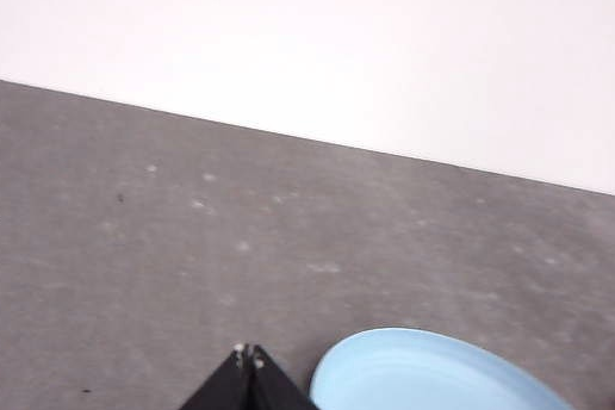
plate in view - Yes
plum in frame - No
